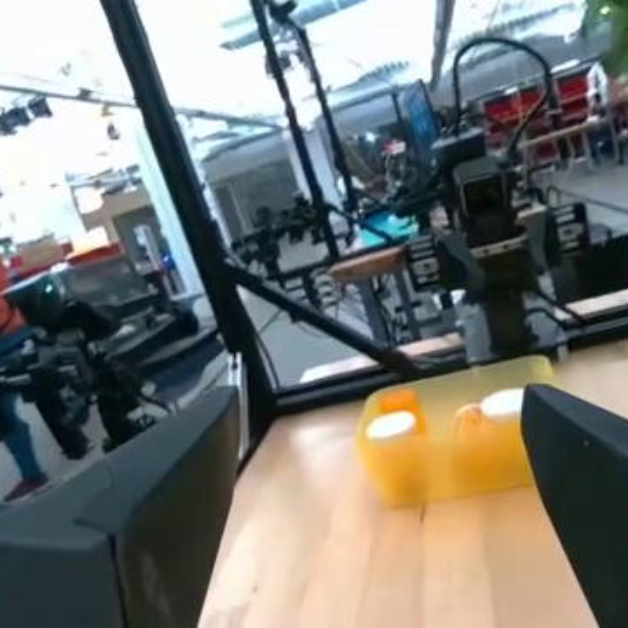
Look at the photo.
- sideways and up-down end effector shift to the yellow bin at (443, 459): 8 cm right; 23 cm down.
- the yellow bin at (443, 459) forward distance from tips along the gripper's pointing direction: 32 cm.
